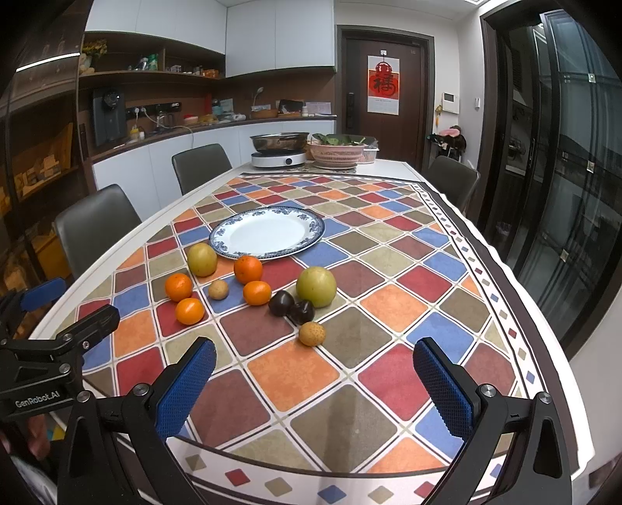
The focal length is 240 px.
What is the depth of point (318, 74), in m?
1.74
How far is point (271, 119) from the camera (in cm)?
182.3
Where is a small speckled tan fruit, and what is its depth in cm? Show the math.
Location: (311, 333)
Edges: (298, 334), (325, 334)
Size in the image = 325 − 298 = 27 px
Physical size ≈ 2.7 cm
Distance = focal length × physical size ÷ size in the image = 240 × 2.7 ÷ 27 = 24.0 cm
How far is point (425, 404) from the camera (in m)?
0.18
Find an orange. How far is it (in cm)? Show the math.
Location: (247, 267)
Edges: (234, 273), (262, 264)
Size in the image = √((262 − 234)² + (273 − 264)²) = 29 px
Physical size ≈ 3.9 cm
Distance = focal length × physical size ÷ size in the image = 240 × 3.9 ÷ 29 = 32.3 cm
